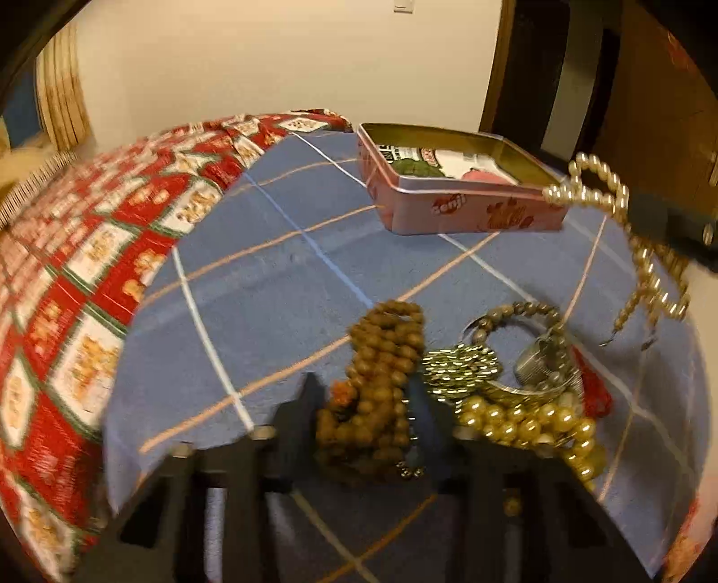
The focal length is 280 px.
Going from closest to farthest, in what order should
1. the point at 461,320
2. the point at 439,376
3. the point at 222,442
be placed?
1. the point at 222,442
2. the point at 439,376
3. the point at 461,320

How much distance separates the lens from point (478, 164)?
30.2cm

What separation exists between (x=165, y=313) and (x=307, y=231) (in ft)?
0.377

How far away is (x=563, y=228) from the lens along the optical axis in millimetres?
236

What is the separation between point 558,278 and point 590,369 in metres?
0.083

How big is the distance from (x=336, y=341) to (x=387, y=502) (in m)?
0.083

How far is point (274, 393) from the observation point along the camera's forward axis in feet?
0.390

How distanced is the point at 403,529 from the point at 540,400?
85 millimetres

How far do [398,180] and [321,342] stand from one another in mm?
117

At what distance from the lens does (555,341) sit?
121 millimetres

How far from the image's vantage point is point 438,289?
0.559ft

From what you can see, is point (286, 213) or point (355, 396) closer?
point (355, 396)

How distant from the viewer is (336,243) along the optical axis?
19.0cm

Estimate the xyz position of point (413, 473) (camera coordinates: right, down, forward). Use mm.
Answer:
(22, 70, 101)

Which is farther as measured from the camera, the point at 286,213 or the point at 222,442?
the point at 286,213

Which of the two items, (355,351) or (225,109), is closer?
(355,351)

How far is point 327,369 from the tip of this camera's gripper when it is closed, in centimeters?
1.7

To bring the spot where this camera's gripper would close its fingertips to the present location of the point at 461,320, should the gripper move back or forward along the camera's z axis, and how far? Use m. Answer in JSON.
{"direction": "forward", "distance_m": 0.026}

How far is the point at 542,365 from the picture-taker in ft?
0.393

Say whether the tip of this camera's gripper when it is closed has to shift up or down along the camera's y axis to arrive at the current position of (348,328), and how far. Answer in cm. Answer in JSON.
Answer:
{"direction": "up", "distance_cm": 2.4}

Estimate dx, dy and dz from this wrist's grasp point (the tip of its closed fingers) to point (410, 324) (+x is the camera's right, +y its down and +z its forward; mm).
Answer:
(24, -27, 2)

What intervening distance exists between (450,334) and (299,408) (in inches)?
3.74

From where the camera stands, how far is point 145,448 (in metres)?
0.088

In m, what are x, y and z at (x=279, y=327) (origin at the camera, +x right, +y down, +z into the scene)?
(-0.044, 0.010, 0.143)

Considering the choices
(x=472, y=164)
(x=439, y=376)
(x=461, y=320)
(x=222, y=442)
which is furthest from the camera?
(x=472, y=164)

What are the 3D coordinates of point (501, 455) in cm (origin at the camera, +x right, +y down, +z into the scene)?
(4.1, 4.3, 6.5)

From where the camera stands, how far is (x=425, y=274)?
0.584 ft
